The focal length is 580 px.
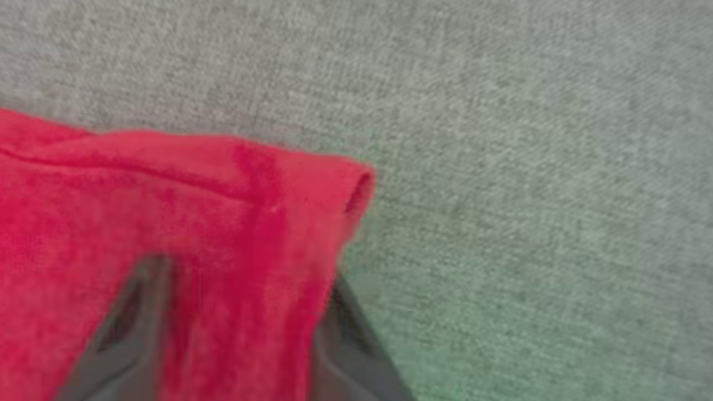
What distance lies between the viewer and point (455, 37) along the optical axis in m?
0.115

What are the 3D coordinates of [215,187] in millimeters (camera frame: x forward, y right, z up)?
(92, -23, 2)

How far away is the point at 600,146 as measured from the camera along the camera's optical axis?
119 millimetres

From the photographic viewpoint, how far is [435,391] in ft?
0.356

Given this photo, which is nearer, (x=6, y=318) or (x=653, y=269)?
(x=6, y=318)

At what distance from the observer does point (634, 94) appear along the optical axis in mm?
121

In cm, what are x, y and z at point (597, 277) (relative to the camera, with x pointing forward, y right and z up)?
(11.6, 4.2, -1.4)

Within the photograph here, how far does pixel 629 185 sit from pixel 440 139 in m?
0.036

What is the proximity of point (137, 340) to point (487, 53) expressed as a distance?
0.083m

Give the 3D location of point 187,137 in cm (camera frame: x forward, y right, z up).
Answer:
(9.2, -2.8, 1.0)

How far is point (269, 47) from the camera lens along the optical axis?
10.7cm

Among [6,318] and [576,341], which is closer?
[6,318]

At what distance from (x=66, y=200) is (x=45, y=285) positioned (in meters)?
0.014

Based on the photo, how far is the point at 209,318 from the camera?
91 mm

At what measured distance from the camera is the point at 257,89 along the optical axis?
4.17 inches

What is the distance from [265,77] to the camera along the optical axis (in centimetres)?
10.6

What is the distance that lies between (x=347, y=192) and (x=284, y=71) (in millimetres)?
31

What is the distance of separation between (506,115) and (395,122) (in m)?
0.021

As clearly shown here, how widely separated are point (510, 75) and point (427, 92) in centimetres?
1.6

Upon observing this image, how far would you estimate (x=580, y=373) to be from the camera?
4.48 inches
